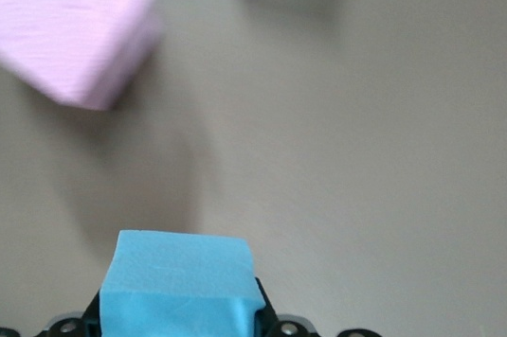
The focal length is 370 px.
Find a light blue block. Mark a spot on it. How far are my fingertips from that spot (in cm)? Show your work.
Where the fingertips would meet: pixel (183, 308), depth: about 16.4 cm
Light blue block: pixel (181, 298), depth: about 12.8 cm
Ahead = object depth - fingertip depth = 12.8 - 16.4 = -3.6 cm
Right of the fingertips: about 0.2 cm
Down from the fingertips: about -1.7 cm
Distance = sqrt(ahead^2 + right^2 + down^2) = sqrt((-3.6)^2 + 0.2^2 + (-1.7)^2) = 4.0 cm
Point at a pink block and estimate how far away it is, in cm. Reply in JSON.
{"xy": [46, 5], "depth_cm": 15.7}
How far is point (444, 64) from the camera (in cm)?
23.2
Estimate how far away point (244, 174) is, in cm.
23.3
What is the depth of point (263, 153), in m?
0.232
